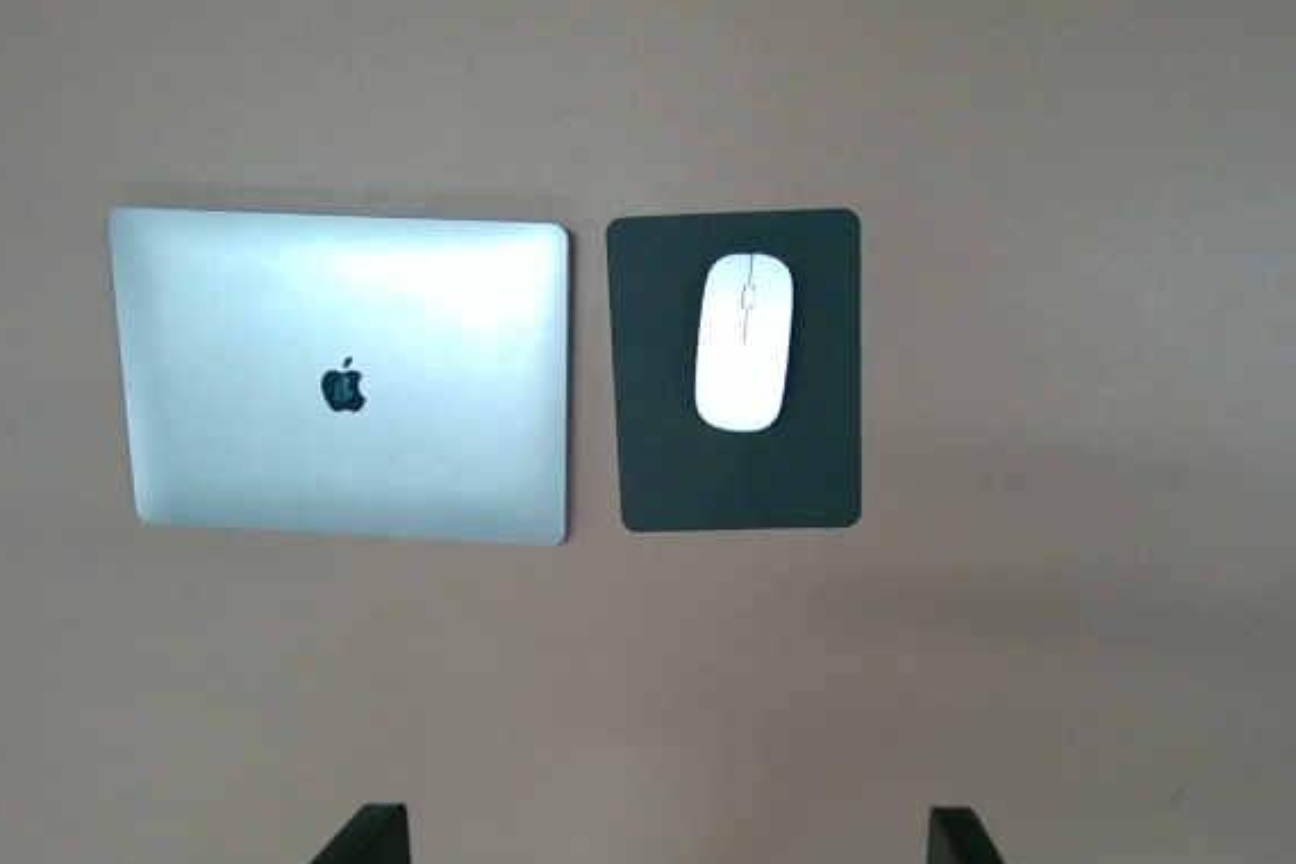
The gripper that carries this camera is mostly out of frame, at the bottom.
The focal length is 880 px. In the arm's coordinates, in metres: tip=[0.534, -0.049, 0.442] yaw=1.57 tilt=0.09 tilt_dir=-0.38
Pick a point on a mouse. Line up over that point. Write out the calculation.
Mouse: at (744, 342)
Going straight down, the gripper lands at: (730, 498)
Error right in the picture ≈ 0.012 m
Error up in the picture ≈ 0.104 m
Picture right, in the arm's axes = (cos(yaw), sin(yaw)) = (cos(1.57), sin(1.57)) = (0.001, 1.000)
Picture up, in the arm's axes = (-sin(yaw), cos(yaw)) = (-1.000, 0.001)
Move = error right × picture right + error up × picture up = 0.012 × (0.001, 1.000) + 0.104 × (-1.000, 0.001) = (-0.104, 0.012) m
Goal = tip + move = (0.534, -0.049) + (-0.104, 0.012) = (0.430, -0.037) m
Distance to move = √((-0.104)² + 0.012²) = 0.105 m
Lined up before moving (within 0.02 m)? 0.105 ≥ 0.02, so no
